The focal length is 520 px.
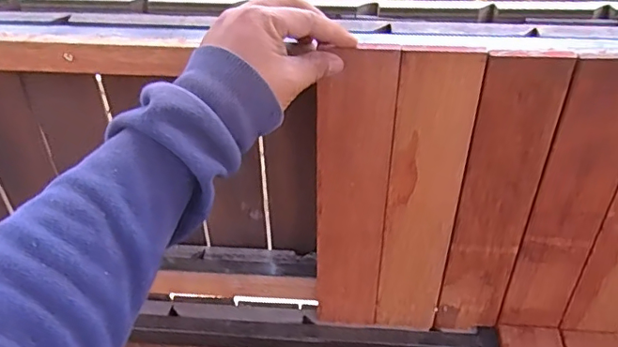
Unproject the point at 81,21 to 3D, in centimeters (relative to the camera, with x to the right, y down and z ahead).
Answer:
(-20.2, -13.6, 46.4)

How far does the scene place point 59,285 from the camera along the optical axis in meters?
0.275

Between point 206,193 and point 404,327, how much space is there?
1.142 feet

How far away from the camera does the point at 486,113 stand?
1.413 ft

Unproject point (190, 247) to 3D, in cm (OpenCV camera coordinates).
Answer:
(-14.5, 9.0, 63.7)

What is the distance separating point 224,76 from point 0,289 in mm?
179

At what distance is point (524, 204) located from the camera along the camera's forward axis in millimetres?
483

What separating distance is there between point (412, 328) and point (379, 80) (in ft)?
1.027

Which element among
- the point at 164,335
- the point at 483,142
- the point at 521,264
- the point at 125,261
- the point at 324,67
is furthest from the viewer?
the point at 164,335

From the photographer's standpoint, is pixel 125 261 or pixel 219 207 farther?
pixel 219 207

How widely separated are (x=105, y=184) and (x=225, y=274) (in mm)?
312

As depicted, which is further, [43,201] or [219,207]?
[219,207]

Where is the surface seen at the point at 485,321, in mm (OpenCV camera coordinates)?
(195, 164, 580)

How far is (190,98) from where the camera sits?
329 millimetres

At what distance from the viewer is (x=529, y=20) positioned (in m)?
0.454

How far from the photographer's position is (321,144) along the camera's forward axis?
1.517 ft

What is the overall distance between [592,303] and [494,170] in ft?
0.696

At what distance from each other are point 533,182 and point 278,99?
0.251 metres

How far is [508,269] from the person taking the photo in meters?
0.532

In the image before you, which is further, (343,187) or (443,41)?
(343,187)

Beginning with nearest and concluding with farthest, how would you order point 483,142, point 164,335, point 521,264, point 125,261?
point 125,261 < point 483,142 < point 521,264 < point 164,335

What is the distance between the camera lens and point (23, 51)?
445mm

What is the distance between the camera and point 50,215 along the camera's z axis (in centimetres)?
29.1
